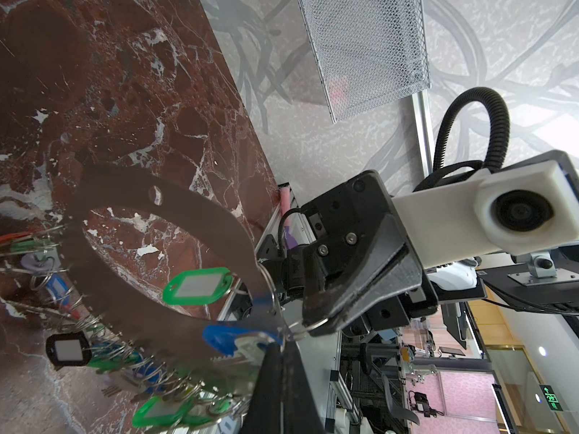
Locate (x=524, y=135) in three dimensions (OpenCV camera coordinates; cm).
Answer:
(50.6, -16.4, 54.1)

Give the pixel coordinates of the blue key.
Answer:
(222, 338)

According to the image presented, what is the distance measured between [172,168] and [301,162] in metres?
0.41

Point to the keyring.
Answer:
(115, 277)

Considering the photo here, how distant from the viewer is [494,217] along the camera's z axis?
4.93 inches

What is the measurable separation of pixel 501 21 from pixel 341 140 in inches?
13.58

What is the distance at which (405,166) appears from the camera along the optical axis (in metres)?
0.64

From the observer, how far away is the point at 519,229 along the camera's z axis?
0.12 m

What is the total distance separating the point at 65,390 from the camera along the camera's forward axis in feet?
0.67

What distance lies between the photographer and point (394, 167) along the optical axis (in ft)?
2.11

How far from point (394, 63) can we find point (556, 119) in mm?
347

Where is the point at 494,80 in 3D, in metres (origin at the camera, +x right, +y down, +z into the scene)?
(0.413, -0.259, 0.505)

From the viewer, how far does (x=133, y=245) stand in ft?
0.92

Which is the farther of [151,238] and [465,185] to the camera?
[151,238]

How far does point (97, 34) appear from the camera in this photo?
28.5 cm

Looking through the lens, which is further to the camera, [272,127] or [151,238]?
[272,127]

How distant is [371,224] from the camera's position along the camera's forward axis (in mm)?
152

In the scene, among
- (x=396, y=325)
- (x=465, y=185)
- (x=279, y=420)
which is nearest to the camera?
(x=279, y=420)

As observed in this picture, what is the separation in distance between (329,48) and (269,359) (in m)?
0.59
